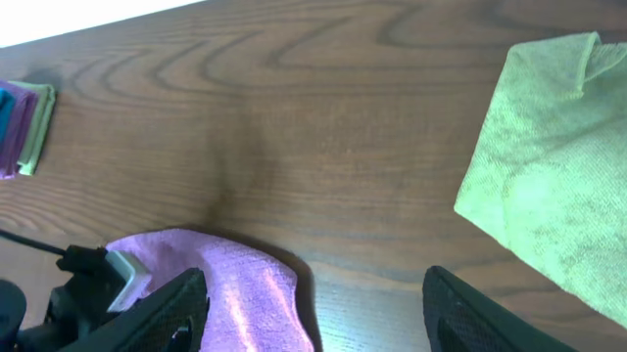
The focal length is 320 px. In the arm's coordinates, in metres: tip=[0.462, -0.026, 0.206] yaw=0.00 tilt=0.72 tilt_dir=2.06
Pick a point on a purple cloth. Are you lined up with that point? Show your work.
Purple cloth: at (253, 323)
Where the gripper would land if it went straight down: (401, 255)
Error right in the image ≈ -0.153 m
Error up in the image ≈ -0.073 m
Image right, in the arm's axes = (cos(yaw), sin(yaw)) = (cos(0.00), sin(0.00)) = (1.000, 0.000)
Image up, in the arm's axes = (-sin(yaw), cos(yaw)) = (0.000, 1.000)
Move = error right · image right + error up · image up = -0.153 · (1.000, 0.000) + (-0.073) · (0.000, 1.000) = (-0.153, -0.073) m
Goal = tip + move = (0.462, -0.026) + (-0.153, -0.073) = (0.309, -0.099) m
Distance to move = √((-0.153)² + (-0.073)²) = 0.170 m
Lined up (within 0.02 m)? 0.170 ≥ 0.02, so no
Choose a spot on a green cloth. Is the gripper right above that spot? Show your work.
Green cloth: at (543, 195)
Where the gripper would land if it went straight down: (401, 255)
Error right in the image ≈ 0.106 m
Error up in the image ≈ 0.047 m
Image right, in the arm's axes = (cos(yaw), sin(yaw)) = (cos(0.00), sin(0.00)) = (1.000, 0.000)
Image up, in the arm's axes = (-sin(yaw), cos(yaw)) = (0.000, 1.000)
Move = error right · image right + error up · image up = 0.106 · (1.000, 0.000) + 0.047 · (0.000, 1.000) = (0.106, 0.047) m
Goal = tip + move = (0.462, -0.026) + (0.106, 0.047) = (0.568, 0.021) m
Distance to move = √(0.106² + 0.047²) = 0.116 m
Lined up (within 0.02 m)? 0.116 ≥ 0.02, so no
